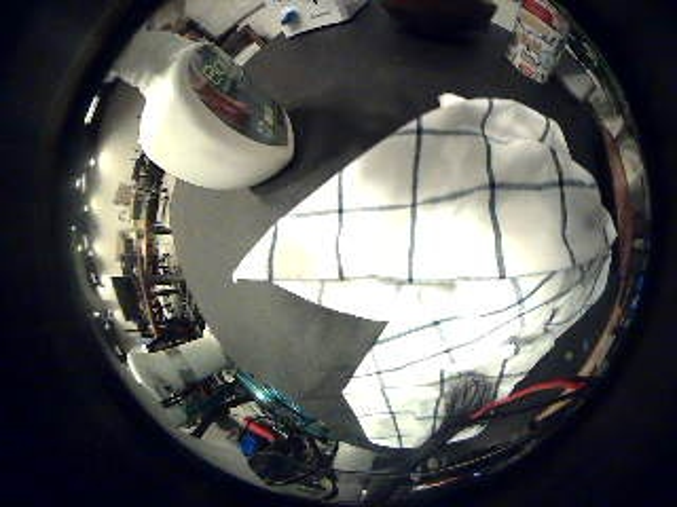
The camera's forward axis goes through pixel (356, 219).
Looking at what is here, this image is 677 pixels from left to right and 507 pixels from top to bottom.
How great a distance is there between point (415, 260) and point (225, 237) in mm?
225

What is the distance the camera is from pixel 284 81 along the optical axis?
18.3cm

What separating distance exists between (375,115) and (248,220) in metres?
0.18

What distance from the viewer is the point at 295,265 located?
0.12 meters

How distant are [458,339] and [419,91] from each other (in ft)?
0.72

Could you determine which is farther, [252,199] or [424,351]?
[252,199]

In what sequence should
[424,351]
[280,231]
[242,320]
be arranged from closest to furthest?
[424,351]
[280,231]
[242,320]

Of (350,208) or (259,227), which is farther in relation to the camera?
(259,227)

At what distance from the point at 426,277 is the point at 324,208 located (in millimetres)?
89

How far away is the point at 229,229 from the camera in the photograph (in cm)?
16.5

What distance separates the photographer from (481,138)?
3.53 inches

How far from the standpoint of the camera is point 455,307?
8.0 centimetres

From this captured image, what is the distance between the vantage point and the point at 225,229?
167 millimetres

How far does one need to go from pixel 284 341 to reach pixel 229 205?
17.8 cm

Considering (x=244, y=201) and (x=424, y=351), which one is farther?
(x=244, y=201)

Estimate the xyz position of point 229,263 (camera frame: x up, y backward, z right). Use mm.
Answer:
(-61, -160, -170)

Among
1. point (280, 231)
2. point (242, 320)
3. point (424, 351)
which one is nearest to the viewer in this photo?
point (424, 351)

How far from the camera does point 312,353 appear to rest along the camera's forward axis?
124mm

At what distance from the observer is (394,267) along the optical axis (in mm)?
106

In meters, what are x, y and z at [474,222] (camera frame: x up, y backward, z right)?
(-0.004, -0.081, 0.066)

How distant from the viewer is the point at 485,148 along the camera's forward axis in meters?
0.09

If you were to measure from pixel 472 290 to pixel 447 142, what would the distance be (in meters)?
0.10

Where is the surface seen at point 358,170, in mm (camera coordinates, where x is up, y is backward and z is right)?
(34, -115, -3)
